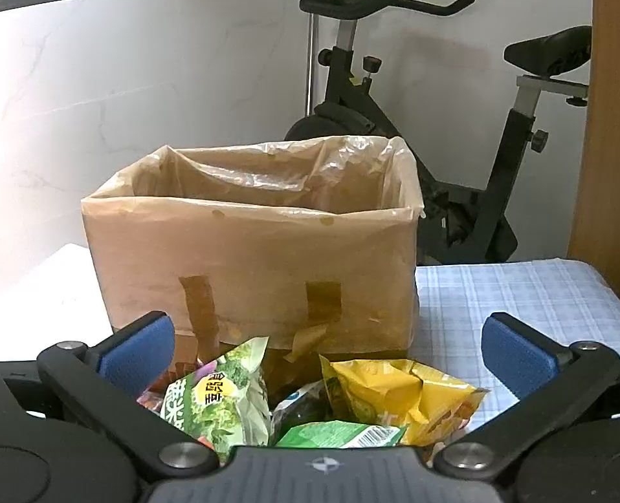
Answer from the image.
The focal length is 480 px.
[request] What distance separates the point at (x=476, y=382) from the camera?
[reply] 19.4 in
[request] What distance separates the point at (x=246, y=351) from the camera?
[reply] 16.5 in
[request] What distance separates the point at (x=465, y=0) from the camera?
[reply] 50.2 in
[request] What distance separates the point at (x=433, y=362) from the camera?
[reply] 20.8 in
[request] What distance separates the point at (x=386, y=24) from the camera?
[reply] 62.3 in
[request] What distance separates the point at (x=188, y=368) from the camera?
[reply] 18.8 in
